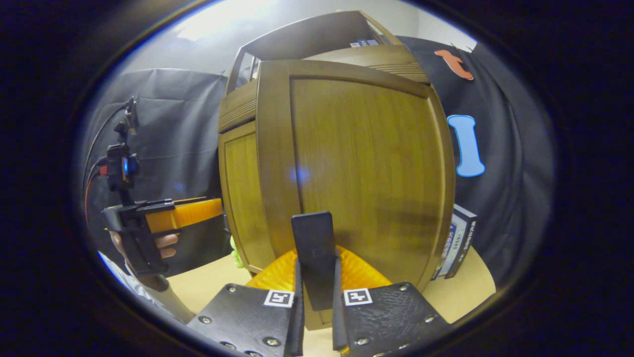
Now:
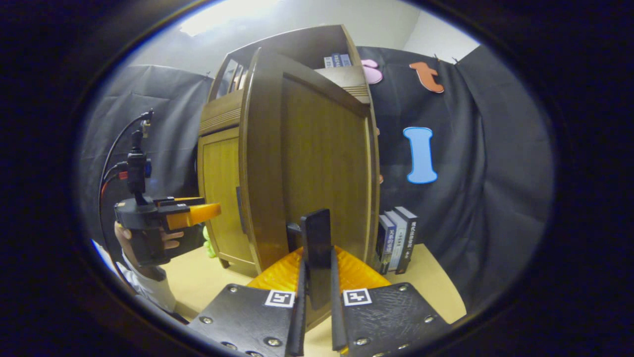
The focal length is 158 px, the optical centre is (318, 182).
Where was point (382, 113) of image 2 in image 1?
hidden
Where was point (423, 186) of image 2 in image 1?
[472, 179]
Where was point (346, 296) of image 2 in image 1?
on the gripper
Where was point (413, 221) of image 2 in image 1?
[473, 220]
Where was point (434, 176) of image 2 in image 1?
[481, 168]
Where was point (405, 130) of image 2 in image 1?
[449, 118]
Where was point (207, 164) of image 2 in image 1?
[231, 164]
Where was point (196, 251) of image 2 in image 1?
[221, 261]
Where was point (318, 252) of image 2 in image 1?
on the gripper
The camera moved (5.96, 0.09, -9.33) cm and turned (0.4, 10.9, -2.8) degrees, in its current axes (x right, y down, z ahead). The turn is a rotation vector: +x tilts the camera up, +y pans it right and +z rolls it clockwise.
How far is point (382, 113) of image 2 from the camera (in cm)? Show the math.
Same point in image 1: hidden, so can't triangulate
Depth: about 65.7 cm
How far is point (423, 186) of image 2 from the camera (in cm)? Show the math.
Same point in image 1: (472, 179)
Lens distortion: too large to triangulate
Depth: about 65.9 cm
